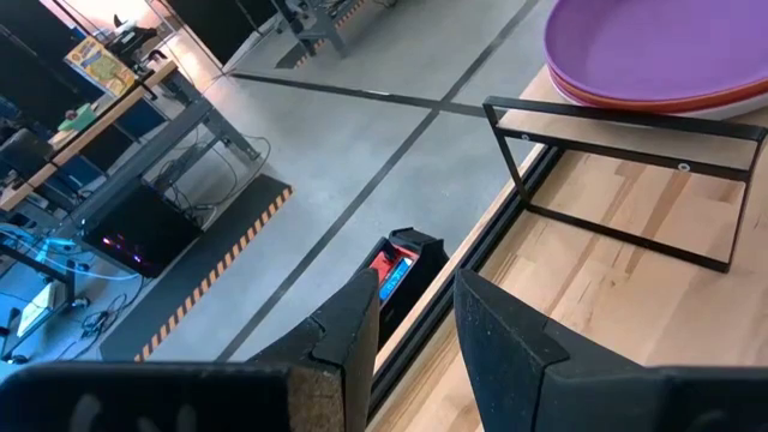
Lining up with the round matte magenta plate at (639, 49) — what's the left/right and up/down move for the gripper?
0.196 m to the right, then 0.079 m up
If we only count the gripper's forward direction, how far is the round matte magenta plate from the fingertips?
approximately 0.248 m
